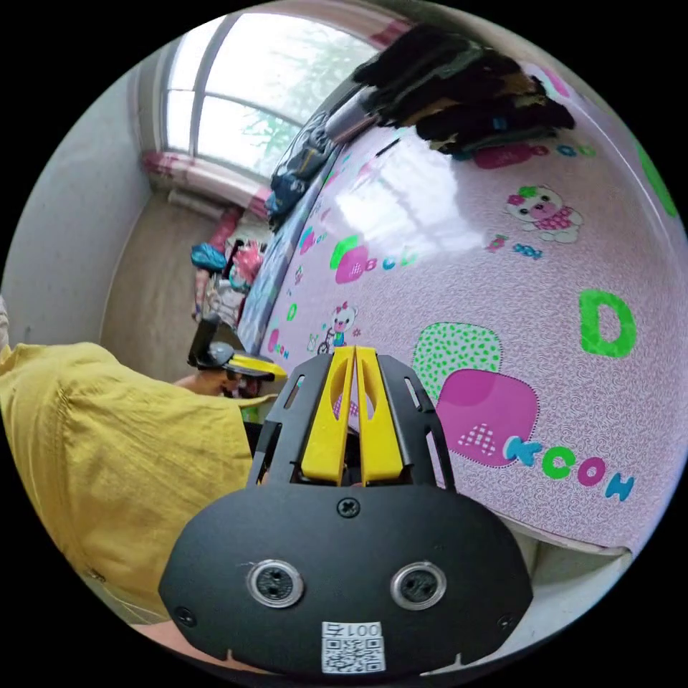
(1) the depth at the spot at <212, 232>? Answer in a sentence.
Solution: Along the camera's viewing axis, the spot at <212, 232> is 255.2 cm out.
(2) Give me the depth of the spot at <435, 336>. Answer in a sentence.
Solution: The range from the camera to the spot at <435, 336> is 29.4 cm.
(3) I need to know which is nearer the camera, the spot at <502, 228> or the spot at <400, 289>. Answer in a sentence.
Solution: For the spot at <502, 228> versus the spot at <400, 289>, closer to the camera is the spot at <502, 228>.
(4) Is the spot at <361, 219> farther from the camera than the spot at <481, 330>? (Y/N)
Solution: Y
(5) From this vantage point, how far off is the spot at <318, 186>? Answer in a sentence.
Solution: The spot at <318, 186> lies at roughly 104.3 cm from the camera.
